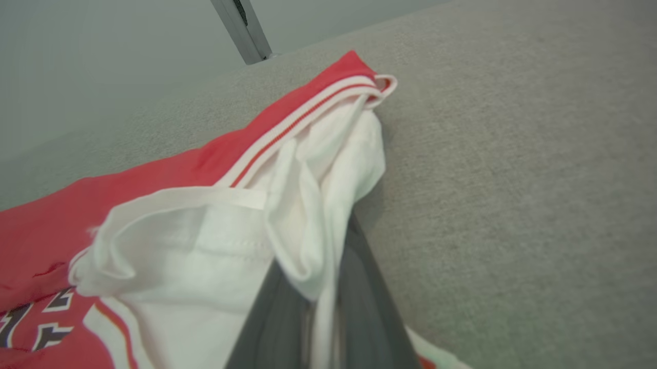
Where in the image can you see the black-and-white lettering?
(51,335)

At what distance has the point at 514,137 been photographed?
12.0cm

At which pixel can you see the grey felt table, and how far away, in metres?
[513, 154], 0.114 metres

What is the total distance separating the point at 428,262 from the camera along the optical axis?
0.096 meters

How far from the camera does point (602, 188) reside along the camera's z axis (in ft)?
0.315

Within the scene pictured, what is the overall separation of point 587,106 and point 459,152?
7.1 centimetres

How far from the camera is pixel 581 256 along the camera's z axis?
0.085 meters

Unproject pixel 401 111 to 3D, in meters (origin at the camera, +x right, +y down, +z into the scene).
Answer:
(0.044, -0.042, 0.149)

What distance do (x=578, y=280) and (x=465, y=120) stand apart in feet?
0.281

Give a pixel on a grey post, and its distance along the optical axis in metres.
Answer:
(241, 25), 0.498 metres

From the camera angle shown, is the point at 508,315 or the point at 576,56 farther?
the point at 576,56

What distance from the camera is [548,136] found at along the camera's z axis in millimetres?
115

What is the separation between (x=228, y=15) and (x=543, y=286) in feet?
1.963

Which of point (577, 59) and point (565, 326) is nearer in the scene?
point (565, 326)

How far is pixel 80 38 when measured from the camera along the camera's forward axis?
480 millimetres

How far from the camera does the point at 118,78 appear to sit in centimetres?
55.0

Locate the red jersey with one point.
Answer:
(62,225)

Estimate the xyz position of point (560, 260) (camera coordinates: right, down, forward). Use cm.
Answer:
(8.3, 2.8, 8.6)

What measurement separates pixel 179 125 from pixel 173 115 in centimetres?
2.9

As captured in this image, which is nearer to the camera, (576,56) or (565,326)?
(565,326)

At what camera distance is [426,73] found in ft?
0.549

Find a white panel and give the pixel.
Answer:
[205, 246]
